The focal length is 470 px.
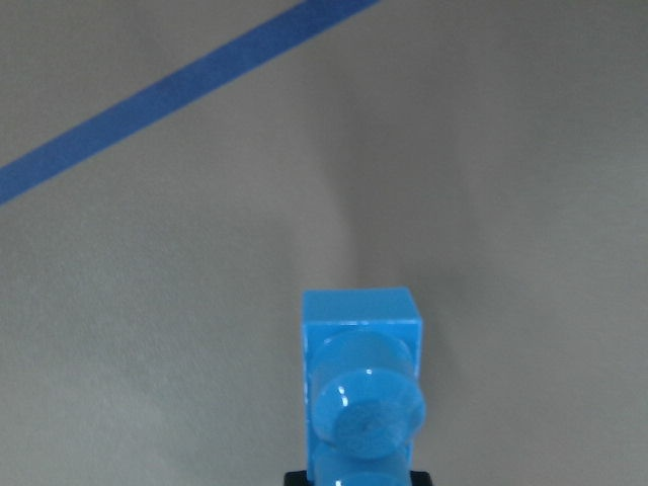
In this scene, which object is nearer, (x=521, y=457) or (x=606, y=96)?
(x=606, y=96)

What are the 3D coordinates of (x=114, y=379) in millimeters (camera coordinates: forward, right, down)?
(186, -83, 53)

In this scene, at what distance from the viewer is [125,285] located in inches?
6.74

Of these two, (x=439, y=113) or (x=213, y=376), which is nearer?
(x=439, y=113)

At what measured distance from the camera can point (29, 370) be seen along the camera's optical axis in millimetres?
182

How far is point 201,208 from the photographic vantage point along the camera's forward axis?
16.2 centimetres

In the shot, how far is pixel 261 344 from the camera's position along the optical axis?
18.4 cm

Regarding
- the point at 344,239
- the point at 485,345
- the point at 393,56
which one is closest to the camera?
the point at 393,56

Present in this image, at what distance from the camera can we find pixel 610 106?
0.518ft

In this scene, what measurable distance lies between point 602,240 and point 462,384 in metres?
0.079

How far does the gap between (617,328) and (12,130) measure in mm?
231

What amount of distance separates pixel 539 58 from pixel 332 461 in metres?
0.137

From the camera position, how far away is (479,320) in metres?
0.187

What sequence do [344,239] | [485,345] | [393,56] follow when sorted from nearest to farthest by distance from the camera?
[393,56]
[344,239]
[485,345]

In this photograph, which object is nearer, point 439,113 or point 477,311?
point 439,113

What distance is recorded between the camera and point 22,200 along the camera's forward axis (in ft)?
0.515

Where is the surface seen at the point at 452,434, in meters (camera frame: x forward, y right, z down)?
(0.201, 0.055, 0.081)

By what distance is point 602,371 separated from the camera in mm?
195

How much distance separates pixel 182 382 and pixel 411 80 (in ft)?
0.467

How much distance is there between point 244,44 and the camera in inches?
5.63

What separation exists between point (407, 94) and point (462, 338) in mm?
98

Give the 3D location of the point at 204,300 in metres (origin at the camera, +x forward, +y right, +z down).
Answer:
(0.175, -0.045, 0.020)

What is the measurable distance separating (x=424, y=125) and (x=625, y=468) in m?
0.180
